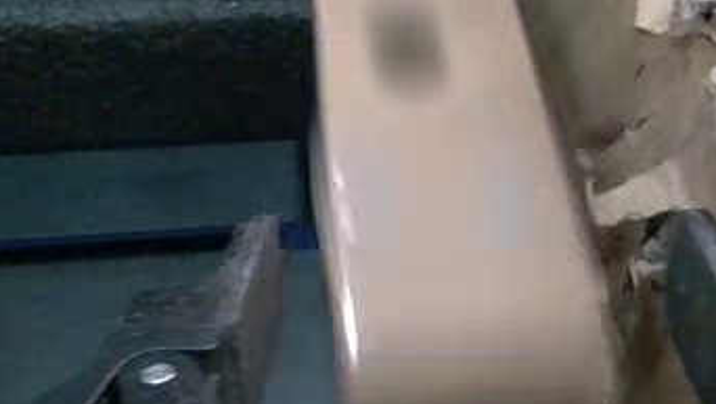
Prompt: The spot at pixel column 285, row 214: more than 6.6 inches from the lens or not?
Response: Yes.

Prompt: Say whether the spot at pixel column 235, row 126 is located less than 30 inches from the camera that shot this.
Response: Yes.

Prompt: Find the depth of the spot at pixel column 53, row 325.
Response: 14.9 inches.

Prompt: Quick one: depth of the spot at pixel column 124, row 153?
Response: 15.4 inches.

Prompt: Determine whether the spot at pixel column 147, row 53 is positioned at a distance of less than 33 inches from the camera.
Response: Yes.

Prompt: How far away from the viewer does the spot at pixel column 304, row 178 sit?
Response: 15.3 inches.

